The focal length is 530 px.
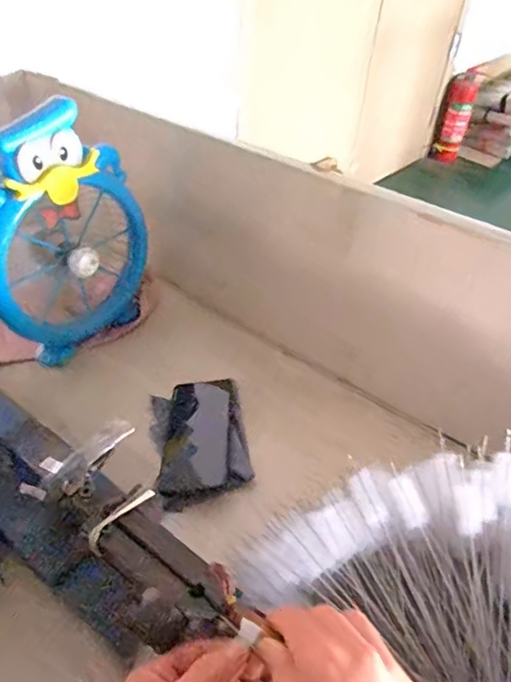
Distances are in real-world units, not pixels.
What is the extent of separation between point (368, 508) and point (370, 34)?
216.5cm

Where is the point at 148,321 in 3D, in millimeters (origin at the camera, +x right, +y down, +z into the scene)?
(-158, -28, 780)

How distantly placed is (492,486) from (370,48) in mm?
2159

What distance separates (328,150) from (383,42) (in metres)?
0.462

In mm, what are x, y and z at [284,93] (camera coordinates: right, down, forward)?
(119, -1025, 2188)

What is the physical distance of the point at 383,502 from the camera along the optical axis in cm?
43.7

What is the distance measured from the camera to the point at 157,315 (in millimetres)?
785

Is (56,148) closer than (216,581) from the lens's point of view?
No

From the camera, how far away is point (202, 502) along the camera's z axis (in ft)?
1.851

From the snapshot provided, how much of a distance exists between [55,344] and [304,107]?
6.175 feet

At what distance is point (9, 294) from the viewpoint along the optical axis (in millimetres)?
637

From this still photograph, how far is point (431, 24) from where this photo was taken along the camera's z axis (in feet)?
7.685

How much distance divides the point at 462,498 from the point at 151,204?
54.3 cm

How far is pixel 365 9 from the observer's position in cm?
203.2

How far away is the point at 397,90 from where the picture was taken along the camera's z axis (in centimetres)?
241.9

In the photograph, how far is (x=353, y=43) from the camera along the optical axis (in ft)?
6.919

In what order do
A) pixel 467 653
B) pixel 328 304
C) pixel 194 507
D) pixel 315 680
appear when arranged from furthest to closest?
pixel 328 304
pixel 194 507
pixel 467 653
pixel 315 680

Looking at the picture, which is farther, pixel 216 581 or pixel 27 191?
pixel 27 191

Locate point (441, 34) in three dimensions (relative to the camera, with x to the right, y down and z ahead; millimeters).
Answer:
(870, -1431, 2463)

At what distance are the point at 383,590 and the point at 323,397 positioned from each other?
1.023 ft

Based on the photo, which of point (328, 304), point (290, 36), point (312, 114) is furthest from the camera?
point (312, 114)

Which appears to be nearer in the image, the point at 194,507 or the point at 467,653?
the point at 467,653

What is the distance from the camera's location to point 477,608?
0.431 meters
